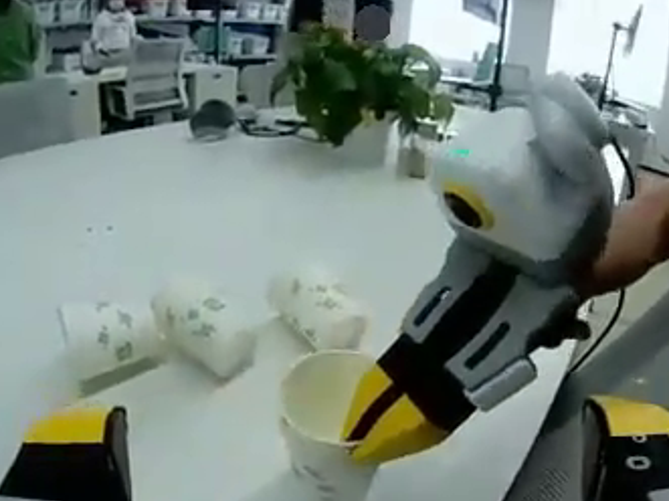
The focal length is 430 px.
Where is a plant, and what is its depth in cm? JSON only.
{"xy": [350, 83], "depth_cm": 80.1}
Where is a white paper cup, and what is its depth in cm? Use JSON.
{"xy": [318, 386], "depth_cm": 24.5}
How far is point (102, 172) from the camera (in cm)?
77.1
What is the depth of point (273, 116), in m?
1.307
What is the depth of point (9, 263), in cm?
43.0
